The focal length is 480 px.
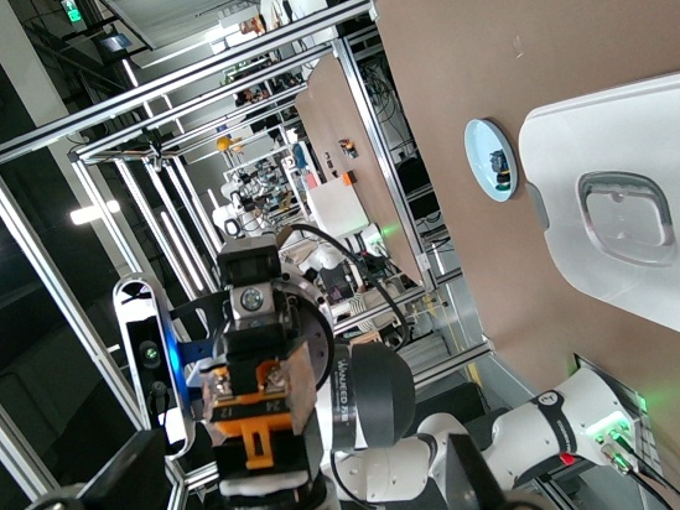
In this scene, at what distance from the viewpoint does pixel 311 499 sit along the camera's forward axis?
179mm

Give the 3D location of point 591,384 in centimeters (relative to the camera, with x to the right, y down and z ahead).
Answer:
(50.4, 26.0, 94.6)

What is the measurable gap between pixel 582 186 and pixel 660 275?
0.119 meters

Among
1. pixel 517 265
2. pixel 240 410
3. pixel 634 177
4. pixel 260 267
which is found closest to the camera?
pixel 240 410

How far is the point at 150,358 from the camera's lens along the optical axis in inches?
12.63

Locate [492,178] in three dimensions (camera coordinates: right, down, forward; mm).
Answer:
(328, -163, 1033)

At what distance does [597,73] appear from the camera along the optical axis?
2.103ft

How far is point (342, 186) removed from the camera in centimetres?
306.8

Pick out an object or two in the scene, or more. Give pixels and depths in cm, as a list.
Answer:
- orange switch (253, 416): 17.5 cm

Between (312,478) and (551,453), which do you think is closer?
(312,478)

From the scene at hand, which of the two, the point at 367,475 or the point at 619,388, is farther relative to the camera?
the point at 619,388

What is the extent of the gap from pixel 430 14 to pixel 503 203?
1.453 ft

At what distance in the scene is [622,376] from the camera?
899mm

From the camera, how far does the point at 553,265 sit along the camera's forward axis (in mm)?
986

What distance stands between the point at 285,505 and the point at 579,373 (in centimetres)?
98.6

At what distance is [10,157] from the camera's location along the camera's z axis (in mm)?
1313

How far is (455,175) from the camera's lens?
130.3 centimetres

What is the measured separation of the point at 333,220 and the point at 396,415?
8.707 ft
